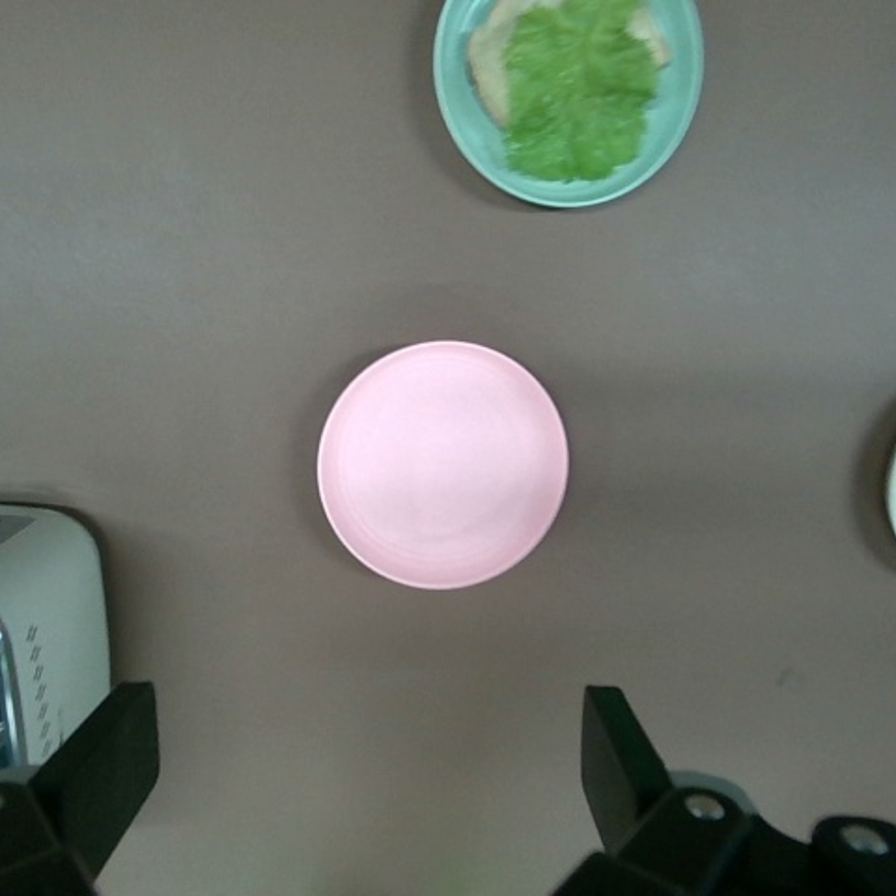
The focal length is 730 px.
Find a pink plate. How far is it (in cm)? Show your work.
Pixel: (443, 439)
Endpoints: (318, 465), (566, 465)
Size in pixels = 566 − 318 = 248 px
True size ≈ 19.7 cm
Depth = focal length × true size ÷ size in pixels = 730 × 19.7 ÷ 248 = 58.0 cm
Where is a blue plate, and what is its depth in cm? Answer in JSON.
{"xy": [476, 135], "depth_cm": 52.9}
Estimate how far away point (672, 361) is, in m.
0.596
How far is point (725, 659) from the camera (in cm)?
65.5
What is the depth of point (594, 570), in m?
0.626
